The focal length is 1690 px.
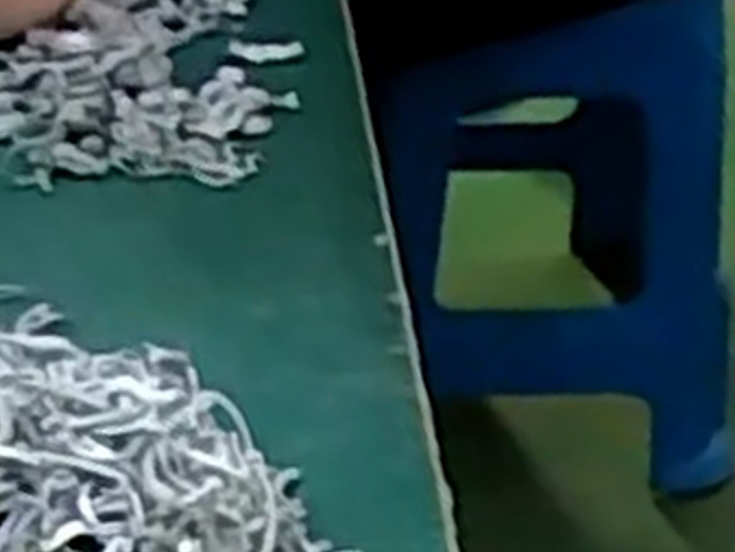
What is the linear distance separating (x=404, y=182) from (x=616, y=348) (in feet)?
0.873

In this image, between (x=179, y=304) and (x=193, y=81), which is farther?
(x=193, y=81)

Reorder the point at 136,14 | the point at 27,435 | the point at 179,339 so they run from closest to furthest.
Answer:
1. the point at 27,435
2. the point at 179,339
3. the point at 136,14

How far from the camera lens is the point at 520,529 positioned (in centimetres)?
150.2

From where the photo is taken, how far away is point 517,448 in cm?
152.0

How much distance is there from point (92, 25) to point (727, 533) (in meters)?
0.937

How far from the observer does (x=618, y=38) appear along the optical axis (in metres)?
1.411

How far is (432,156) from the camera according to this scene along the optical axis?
143.1cm

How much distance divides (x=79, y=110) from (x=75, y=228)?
79 millimetres

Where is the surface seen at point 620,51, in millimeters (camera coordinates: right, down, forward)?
(208, -186, 1415)

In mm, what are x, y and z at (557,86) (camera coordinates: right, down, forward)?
(160, -161, 1450)

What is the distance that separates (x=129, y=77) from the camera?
0.729 metres

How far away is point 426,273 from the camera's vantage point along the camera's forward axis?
147.5 centimetres

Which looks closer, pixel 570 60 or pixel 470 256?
pixel 570 60

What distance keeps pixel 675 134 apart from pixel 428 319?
0.866ft

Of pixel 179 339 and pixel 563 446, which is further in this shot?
pixel 563 446

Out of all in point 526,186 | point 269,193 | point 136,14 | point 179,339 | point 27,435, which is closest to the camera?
point 27,435

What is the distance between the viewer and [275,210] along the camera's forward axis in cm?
67.2

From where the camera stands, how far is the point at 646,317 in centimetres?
154.6

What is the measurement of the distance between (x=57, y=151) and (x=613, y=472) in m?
0.943

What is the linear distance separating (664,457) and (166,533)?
1.173 m

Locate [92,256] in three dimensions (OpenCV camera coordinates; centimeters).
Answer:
(-10.5, -0.8, 64.2)

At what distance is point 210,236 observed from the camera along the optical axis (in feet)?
2.139
